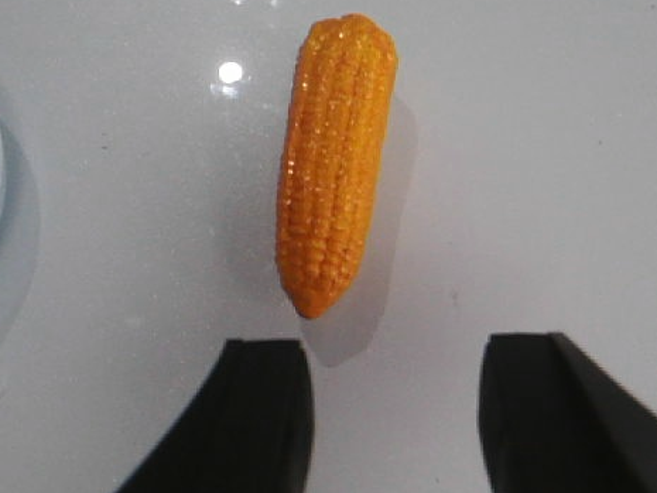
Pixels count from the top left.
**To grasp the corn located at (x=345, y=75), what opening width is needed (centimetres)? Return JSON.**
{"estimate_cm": 4.1}

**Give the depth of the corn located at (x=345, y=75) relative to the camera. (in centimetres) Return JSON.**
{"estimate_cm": 30.4}

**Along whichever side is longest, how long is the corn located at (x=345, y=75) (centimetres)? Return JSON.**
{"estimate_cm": 13.8}

